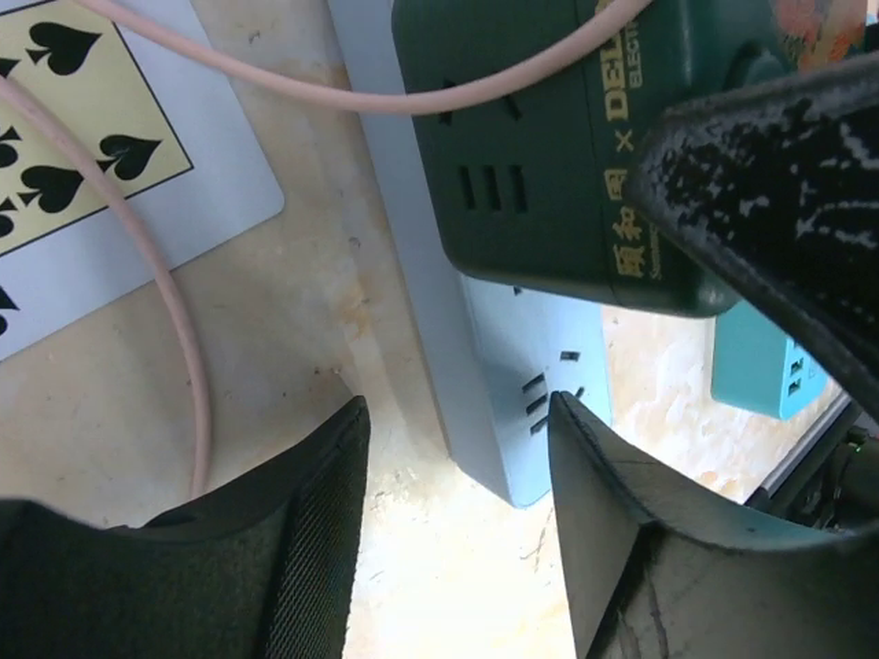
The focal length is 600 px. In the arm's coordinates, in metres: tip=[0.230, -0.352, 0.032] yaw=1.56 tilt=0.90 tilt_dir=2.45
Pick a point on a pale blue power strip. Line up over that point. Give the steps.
Pale blue power strip: at (769, 378)
Spot straight below the gripper: (459, 405)
Offset right in the picture: about 0.162 m
Offset up in the picture: about -0.022 m, ignoring height (the point only appears above the landing spot because of the viewpoint)
Picture right, in the arm's axes = (cos(yaw), sin(yaw)) = (cos(1.56), sin(1.56)) = (0.011, 1.000)
Picture up, in the arm's axes = (-sin(yaw), cos(yaw)) = (-1.000, 0.011)
Move = offset right * picture right + offset up * picture up = 0.162 * (0.011, 1.000) + (-0.022) * (-1.000, 0.011) = (0.024, 0.162) m
New position = tip + move = (0.230, -0.352) + (0.024, 0.162) = (0.254, -0.190) m
Length of the move = sqrt(0.024^2 + 0.162^2) = 0.164 m
Lined up before the move (within 0.02 m)? 0.164 >= 0.02, so no
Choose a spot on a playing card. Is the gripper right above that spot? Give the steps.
Playing card: at (0, 247)
Spot straight below the gripper: (459, 405)
Offset right in the picture: about -0.086 m
Offset up in the picture: about 0.042 m
Picture right, in the arm's axes = (cos(yaw), sin(yaw)) = (cos(1.56), sin(1.56)) = (0.011, 1.000)
Picture up, in the arm's axes = (-sin(yaw), cos(yaw)) = (-1.000, 0.011)
Move = offset right * picture right + offset up * picture up = -0.086 * (0.011, 1.000) + 0.042 * (-1.000, 0.011) = (-0.043, -0.086) m
New position = tip + move = (0.230, -0.352) + (-0.043, -0.086) = (0.187, -0.438) m
Length of the move = sqrt((-0.043)^2 + (-0.086)^2) = 0.096 m
Lined up (within 0.02 m)? 0.096 >= 0.02, so no
